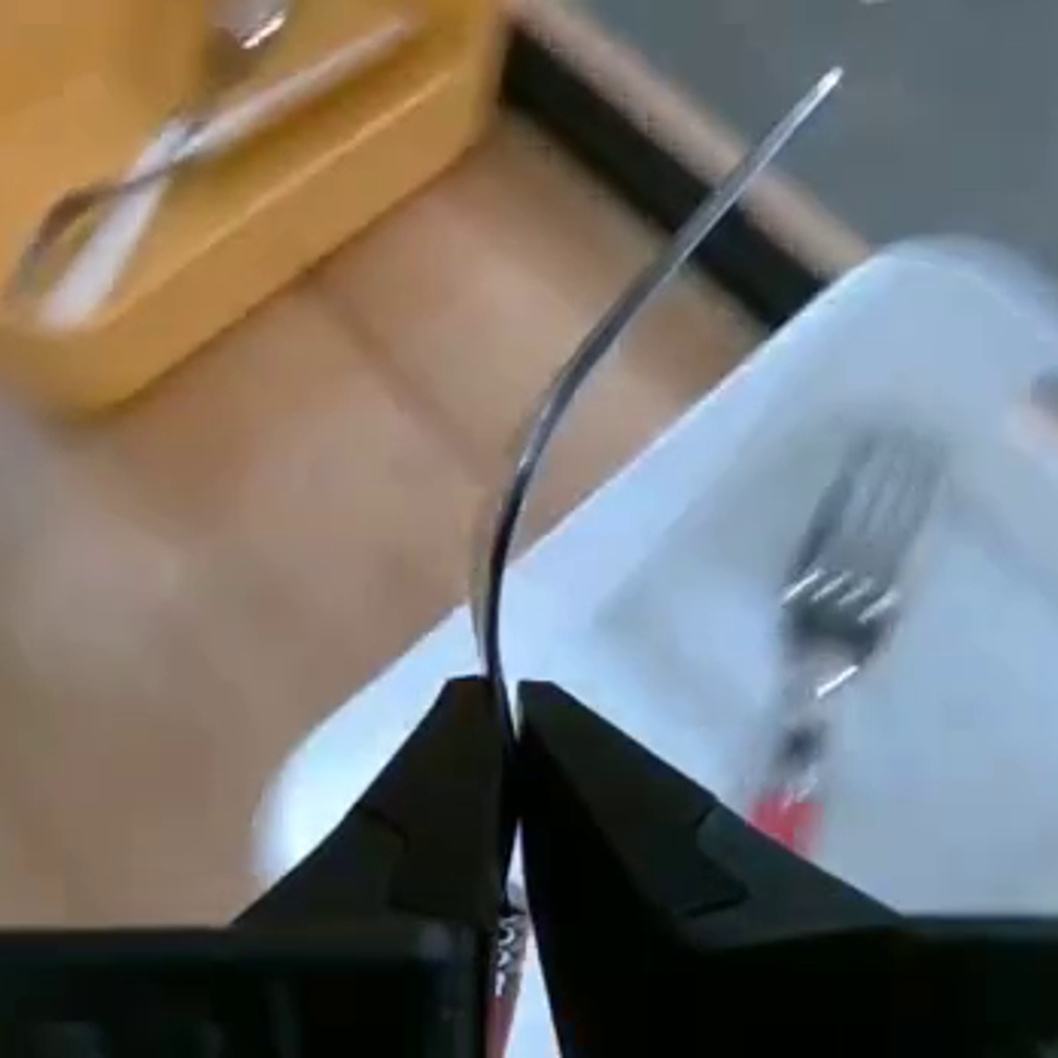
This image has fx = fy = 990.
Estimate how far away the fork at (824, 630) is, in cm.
24.5
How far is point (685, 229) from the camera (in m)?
0.292
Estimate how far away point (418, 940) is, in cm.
3.5
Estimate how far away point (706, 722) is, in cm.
25.3
